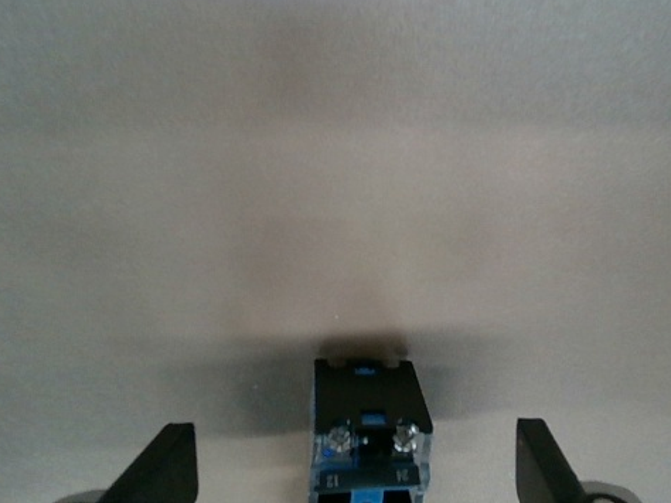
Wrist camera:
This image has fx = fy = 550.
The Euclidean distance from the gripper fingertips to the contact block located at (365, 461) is 1.1 inches.
